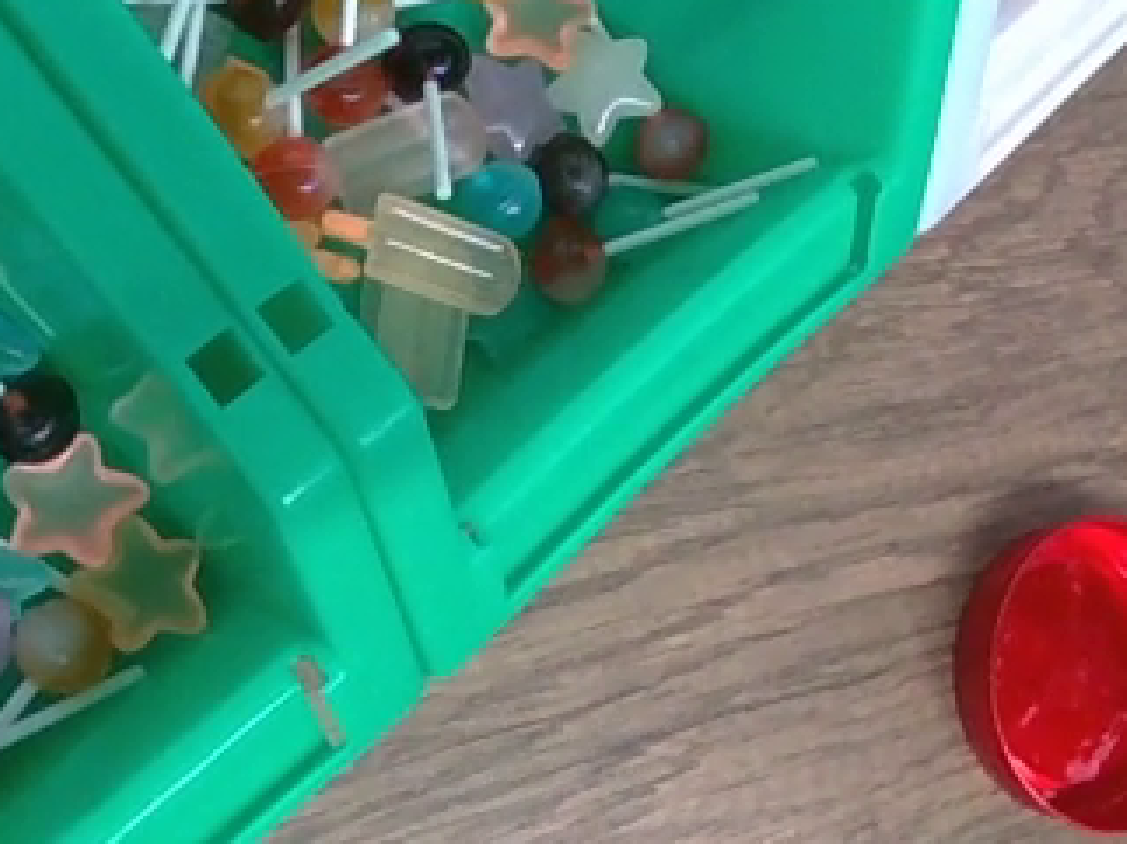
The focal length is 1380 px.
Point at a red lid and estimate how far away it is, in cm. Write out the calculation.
Position in the image: (1090, 656)
Endpoints: (1092, 520), (1092, 828)
Span in the image = 828 − 520 = 308 px
Real span ≈ 6.4 cm
Distance from the camera = focal length × real span ÷ span in the image = 1380 × 6.4 ÷ 308 = 28.7 cm
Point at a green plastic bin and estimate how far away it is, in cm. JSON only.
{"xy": [117, 814], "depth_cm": 17.6}
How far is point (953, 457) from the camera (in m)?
0.290
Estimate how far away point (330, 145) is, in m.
0.233
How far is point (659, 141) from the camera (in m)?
0.254
